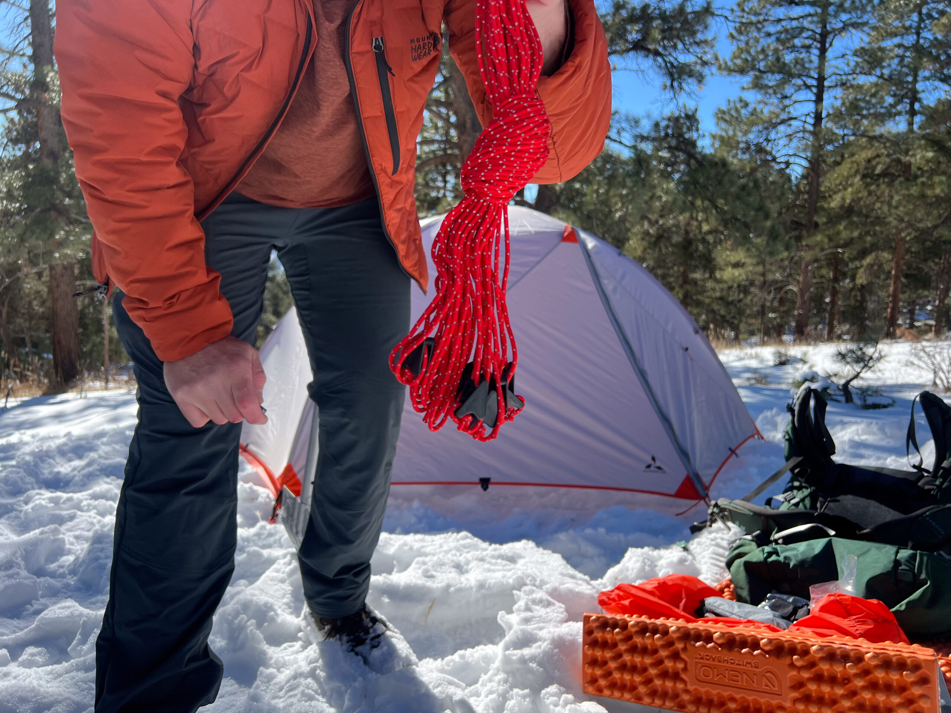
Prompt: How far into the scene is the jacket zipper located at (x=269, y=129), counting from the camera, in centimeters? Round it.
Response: 125 centimeters

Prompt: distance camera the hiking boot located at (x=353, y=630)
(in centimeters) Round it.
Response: 166 centimeters

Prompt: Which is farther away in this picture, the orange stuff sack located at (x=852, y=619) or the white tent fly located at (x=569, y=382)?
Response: The white tent fly

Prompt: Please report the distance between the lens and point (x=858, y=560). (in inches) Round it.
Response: 69 inches

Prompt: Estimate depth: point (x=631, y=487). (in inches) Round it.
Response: 116 inches

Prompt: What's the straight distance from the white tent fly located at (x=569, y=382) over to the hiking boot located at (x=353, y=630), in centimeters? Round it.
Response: 166 centimeters

